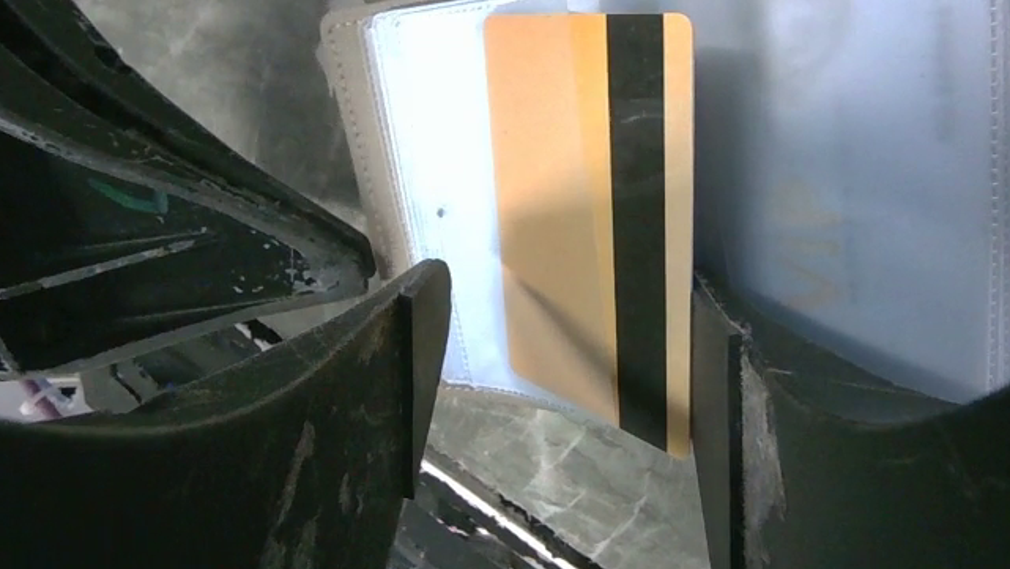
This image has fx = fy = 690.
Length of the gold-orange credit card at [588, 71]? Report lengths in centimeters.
Estimated 8.4 cm.
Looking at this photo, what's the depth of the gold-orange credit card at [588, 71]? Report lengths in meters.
The camera is 0.127 m from the gold-orange credit card at [588, 71].
